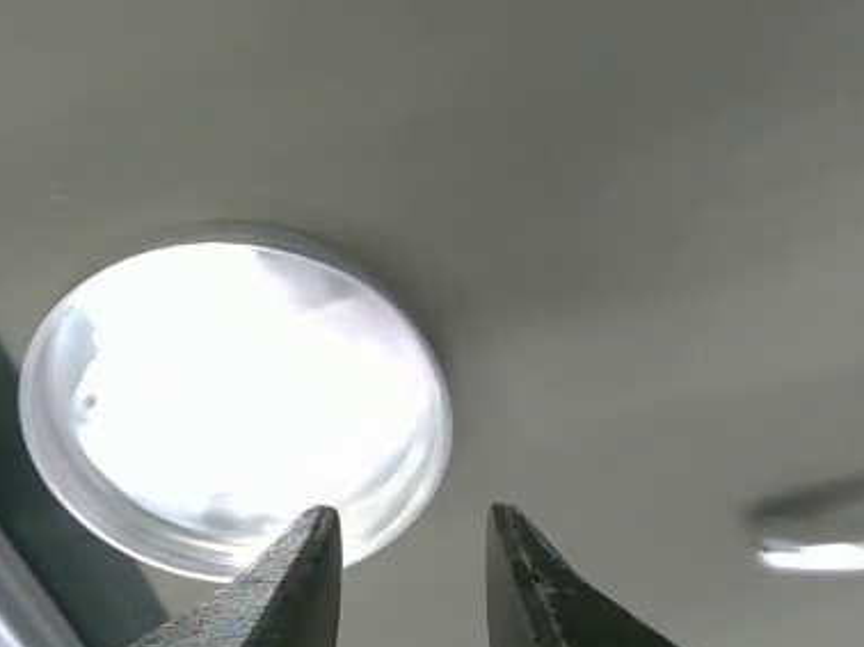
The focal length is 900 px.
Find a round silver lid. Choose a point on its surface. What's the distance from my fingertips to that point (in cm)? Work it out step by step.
Where the fingertips would meet: pixel (411, 529), depth ~ 14.9 cm
Round silver lid: pixel (222, 387), depth ~ 19.4 cm
Forward = object depth - fingertip depth = 19.4 - 14.9 = 4.5 cm
Right of the fingertips ~ -4.2 cm
Down from the fingertips ~ -2.5 cm
Straight-line distance = sqrt(forward**2 + right**2 + down**2) = sqrt(4.5**2 + (-4.2)**2 + (-2.5)**2) = 6.6 cm
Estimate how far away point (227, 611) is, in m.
0.099
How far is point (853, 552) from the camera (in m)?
0.213
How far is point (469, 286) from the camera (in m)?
0.184
